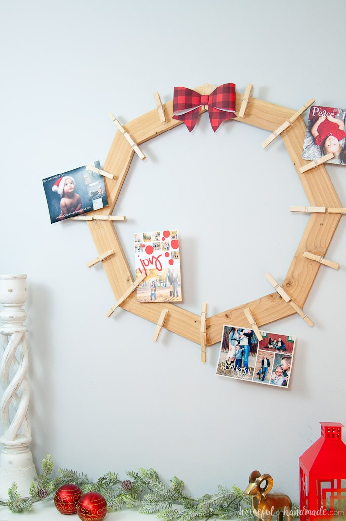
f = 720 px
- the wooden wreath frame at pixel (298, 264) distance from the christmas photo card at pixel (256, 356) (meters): 0.26
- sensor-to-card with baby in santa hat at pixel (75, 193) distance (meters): 2.02
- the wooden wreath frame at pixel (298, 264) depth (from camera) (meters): 1.84
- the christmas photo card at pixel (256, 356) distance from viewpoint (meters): 1.85
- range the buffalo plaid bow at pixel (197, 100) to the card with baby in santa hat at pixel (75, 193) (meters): 0.43
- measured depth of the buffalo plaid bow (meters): 1.90
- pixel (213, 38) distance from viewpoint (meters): 1.92
